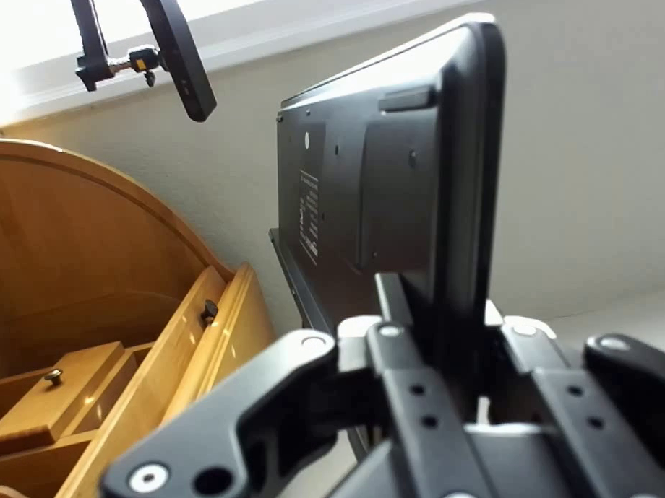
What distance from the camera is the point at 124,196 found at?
2.650ft

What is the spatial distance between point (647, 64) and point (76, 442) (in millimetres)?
961

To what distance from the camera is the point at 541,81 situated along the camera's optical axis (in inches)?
33.71

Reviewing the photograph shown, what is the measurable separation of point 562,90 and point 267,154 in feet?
1.600

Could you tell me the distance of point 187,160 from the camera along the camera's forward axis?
0.871 m

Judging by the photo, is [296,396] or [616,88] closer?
[296,396]

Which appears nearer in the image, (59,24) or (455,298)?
(455,298)

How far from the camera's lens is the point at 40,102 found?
83.6 centimetres

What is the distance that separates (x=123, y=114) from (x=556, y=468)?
887 millimetres

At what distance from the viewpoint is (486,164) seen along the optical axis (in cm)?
11.5

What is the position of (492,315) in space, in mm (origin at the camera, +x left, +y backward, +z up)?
(-41, -138, -17)

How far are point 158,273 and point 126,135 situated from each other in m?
0.232

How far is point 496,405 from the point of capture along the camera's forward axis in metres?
0.131

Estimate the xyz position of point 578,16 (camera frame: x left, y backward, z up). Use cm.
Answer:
(-38.1, -83.1, 36.0)

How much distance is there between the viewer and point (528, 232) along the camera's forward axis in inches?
36.51

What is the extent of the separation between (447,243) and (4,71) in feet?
3.126

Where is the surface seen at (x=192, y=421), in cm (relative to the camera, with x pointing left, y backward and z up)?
(2.5, -9.4, -3.1)

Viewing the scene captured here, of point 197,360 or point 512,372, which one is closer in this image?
point 512,372

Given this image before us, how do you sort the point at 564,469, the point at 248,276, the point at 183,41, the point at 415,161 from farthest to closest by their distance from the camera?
the point at 248,276
the point at 183,41
the point at 415,161
the point at 564,469

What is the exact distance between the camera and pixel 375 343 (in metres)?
0.121

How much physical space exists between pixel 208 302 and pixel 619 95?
72.3 centimetres

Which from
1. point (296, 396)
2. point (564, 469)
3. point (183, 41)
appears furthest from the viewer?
point (183, 41)

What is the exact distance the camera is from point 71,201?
806 mm
